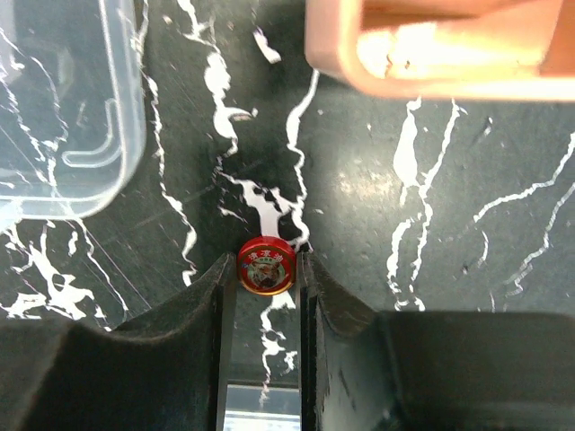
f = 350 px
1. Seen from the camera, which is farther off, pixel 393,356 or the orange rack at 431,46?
orange rack at 431,46
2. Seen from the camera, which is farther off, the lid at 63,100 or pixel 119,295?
pixel 119,295
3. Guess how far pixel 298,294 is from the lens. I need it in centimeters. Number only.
12.5
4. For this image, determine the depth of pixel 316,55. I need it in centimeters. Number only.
11.0
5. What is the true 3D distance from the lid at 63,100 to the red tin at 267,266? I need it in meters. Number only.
0.097
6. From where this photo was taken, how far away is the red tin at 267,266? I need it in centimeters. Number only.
14.4
